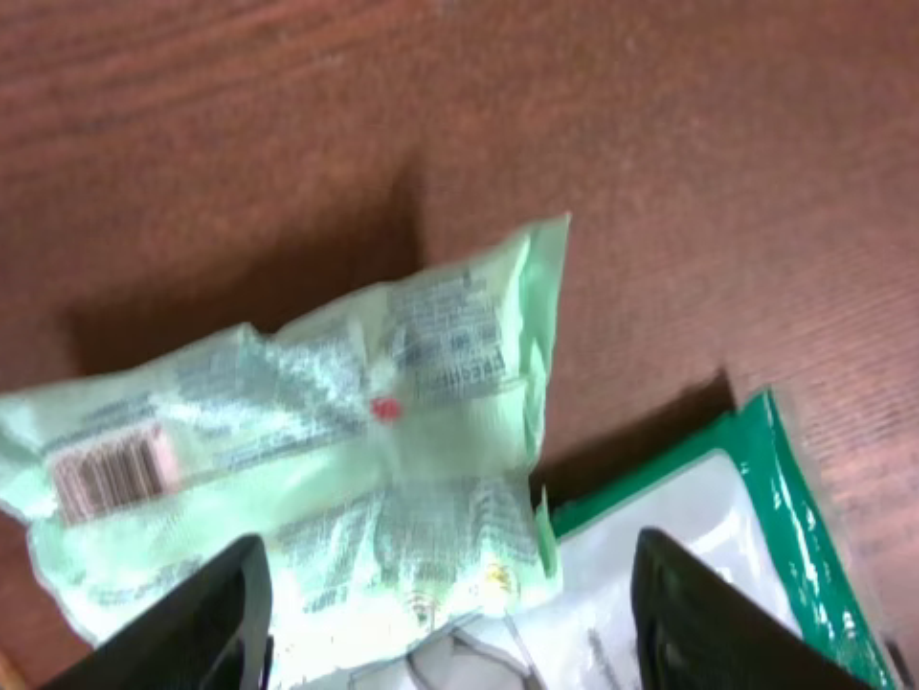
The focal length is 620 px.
### If the image were mistakenly rotated a full 360 degrees, which side of centre would the barcode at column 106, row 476 land on, left or right?
Left.

### Sweeping the barcode farther from the pale green printed pouch: fingers go on which side of the barcode, right or left, in the camera view?
Right.

